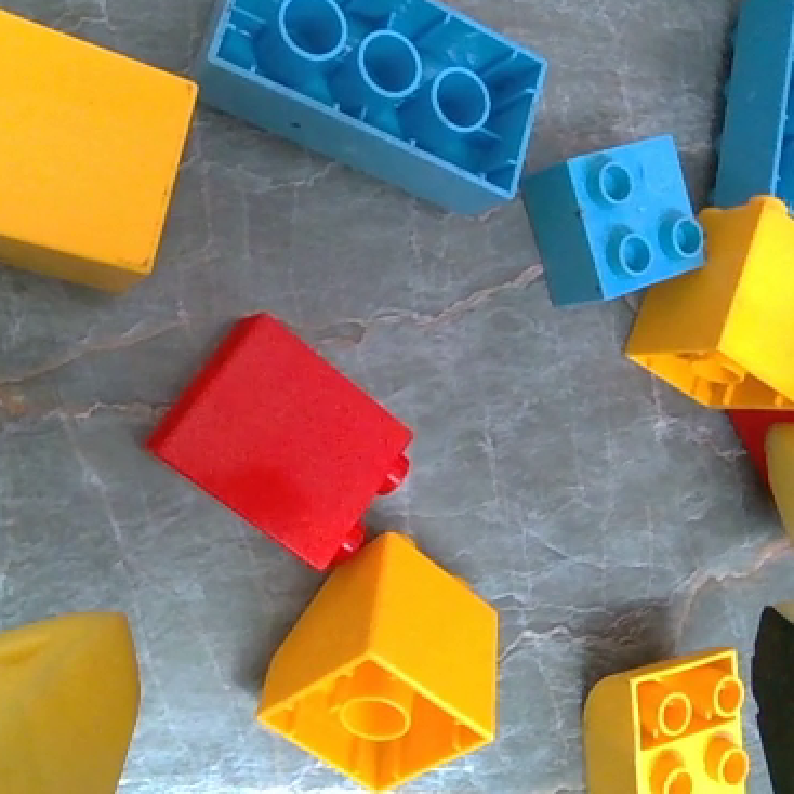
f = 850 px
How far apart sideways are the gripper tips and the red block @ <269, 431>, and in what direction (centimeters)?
left by 3.1cm
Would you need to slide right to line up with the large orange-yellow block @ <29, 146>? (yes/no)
no
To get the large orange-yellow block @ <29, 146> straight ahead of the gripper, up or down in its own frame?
up
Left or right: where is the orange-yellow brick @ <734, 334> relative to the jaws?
right
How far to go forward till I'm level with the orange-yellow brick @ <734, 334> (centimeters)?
9.9cm
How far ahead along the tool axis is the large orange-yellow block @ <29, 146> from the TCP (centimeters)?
5.1cm
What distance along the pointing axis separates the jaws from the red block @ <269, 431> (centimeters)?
6.0cm
